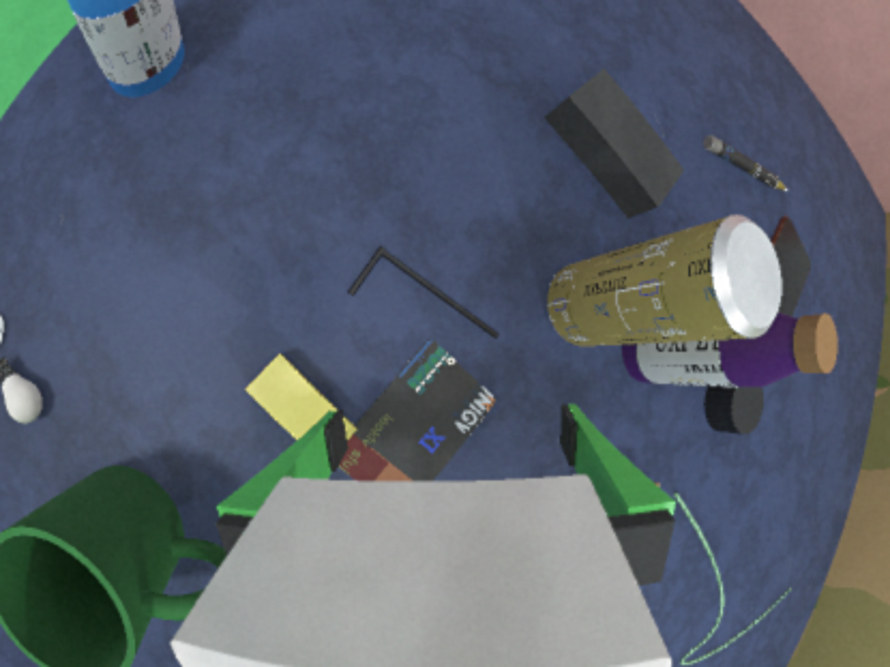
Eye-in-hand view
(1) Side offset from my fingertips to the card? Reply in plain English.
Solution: From here, 22 mm left.
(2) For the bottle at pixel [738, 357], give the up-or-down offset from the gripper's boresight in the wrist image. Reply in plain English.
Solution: 14 mm up relative to the gripper axis.
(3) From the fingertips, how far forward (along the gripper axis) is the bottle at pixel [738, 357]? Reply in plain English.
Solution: The bottle at pixel [738, 357] is 40 mm ahead.
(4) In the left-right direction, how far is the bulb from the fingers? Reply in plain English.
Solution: Maybe 217 mm left.
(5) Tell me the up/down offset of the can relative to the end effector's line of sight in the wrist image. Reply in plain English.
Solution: Jog 53 mm up.
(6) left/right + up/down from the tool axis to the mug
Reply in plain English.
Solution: Shift 122 mm left and 28 mm down.
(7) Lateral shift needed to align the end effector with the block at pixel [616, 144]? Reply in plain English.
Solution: Probably 103 mm right.
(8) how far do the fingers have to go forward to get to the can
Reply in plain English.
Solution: The can is 16 mm ahead.
